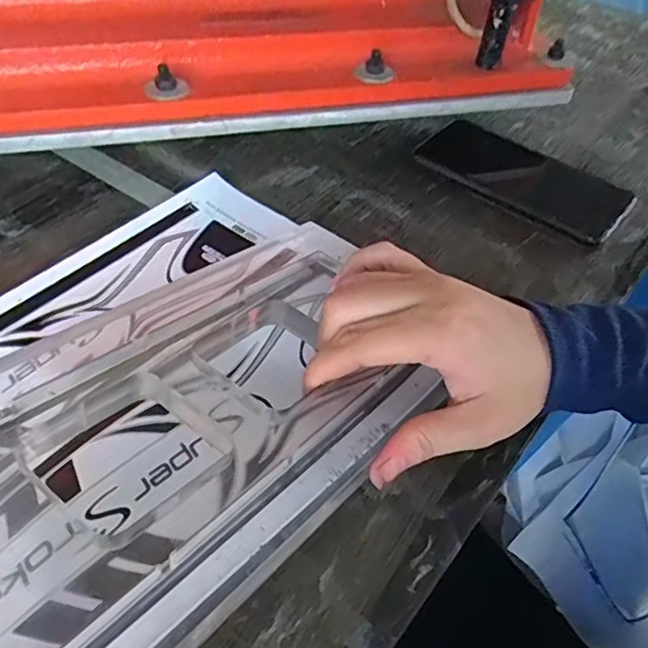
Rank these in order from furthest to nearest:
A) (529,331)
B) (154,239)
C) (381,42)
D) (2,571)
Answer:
(381,42) > (154,239) > (529,331) > (2,571)

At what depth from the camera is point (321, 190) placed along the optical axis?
458 mm

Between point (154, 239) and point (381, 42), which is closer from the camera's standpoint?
point (154, 239)

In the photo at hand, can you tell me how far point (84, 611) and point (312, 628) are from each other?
9.4 cm

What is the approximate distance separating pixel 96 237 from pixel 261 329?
15.3 centimetres

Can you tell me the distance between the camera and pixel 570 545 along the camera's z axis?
505 mm

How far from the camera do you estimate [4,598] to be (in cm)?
20.3

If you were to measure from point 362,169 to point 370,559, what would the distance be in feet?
1.04

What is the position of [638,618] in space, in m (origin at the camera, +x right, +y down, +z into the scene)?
(0.274, 0.257, 0.473)

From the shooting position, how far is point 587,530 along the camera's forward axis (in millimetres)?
498

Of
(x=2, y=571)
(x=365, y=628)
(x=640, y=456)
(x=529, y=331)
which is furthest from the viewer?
(x=640, y=456)

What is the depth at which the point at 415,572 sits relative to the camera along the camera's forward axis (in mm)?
255

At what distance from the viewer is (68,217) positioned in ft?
1.38

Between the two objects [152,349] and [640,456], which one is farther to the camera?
[640,456]

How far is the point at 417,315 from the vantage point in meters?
0.25

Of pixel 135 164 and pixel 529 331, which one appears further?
pixel 135 164

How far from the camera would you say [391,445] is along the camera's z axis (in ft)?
0.81

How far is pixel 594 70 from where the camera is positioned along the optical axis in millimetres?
608

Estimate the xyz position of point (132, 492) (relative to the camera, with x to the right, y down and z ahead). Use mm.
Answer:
(-84, 74, 248)

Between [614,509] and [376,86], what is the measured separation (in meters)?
0.40

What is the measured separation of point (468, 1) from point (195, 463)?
15.46 inches

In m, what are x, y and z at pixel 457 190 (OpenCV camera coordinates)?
(0.104, -0.103, 0.457)

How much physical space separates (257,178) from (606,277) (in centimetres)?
27.1
